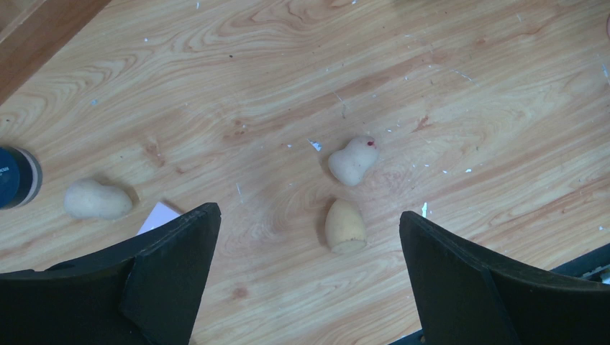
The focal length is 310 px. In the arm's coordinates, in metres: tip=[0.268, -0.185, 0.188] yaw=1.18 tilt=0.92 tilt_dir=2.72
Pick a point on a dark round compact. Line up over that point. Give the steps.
Dark round compact: pixel (19, 167)
Going straight down, the gripper lands at: (304, 201)
Gap right in the image ~ -0.269 m
Gap up in the image ~ 0.029 m
Image right, in the arm's axes = (cos(yaw), sin(yaw)) = (cos(1.18), sin(1.18)) = (0.381, 0.925)
Image up, in the arm's axes = (-sin(yaw), cos(yaw)) = (-0.925, 0.381)
Move = gap right * image right + gap up * image up = -0.269 * (0.381, 0.925) + 0.029 * (-0.925, 0.381) = (-0.129, -0.238) m
Target = tip + move = (0.268, -0.185) + (-0.129, -0.238) = (0.139, -0.423) m
Distance to move = sqrt((-0.129)**2 + (-0.238)**2) = 0.271 m
Lined up before moving (within 0.02 m)? 0.271 >= 0.02, so no
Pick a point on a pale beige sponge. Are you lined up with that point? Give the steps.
Pale beige sponge: pixel (352, 159)
Going straight down, the gripper lands at: (304, 201)
Gap right in the image ~ 0.045 m
Gap up in the image ~ 0.041 m
Image right, in the arm's axes = (cos(yaw), sin(yaw)) = (cos(1.18), sin(1.18)) = (0.381, 0.925)
Image up, in the arm's axes = (-sin(yaw), cos(yaw)) = (-0.925, 0.381)
Move = gap right * image right + gap up * image up = 0.045 * (0.381, 0.925) + 0.041 * (-0.925, 0.381) = (-0.021, 0.057) m
Target = tip + move = (0.268, -0.185) + (-0.021, 0.057) = (0.247, -0.128) m
Distance to move = sqrt((-0.021)**2 + 0.057**2) = 0.061 m
Lined up (within 0.02 m)? 0.061 >= 0.02, so no
